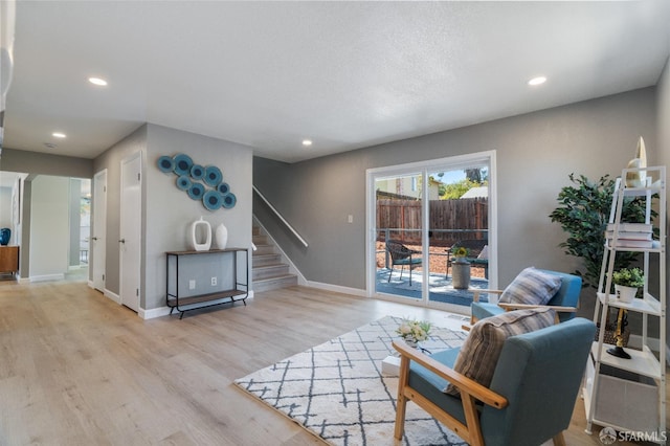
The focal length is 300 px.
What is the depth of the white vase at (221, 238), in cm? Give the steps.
Endpoints: (221, 223), (220, 249)
Physical size ≈ 37.7 cm
Size in the image = √((221 - 220)² + (249 - 223)²) = 26 px
Distance from the camera = focal length × physical size / size in the image = 300 × 37.7 / 26 = 435.0 cm
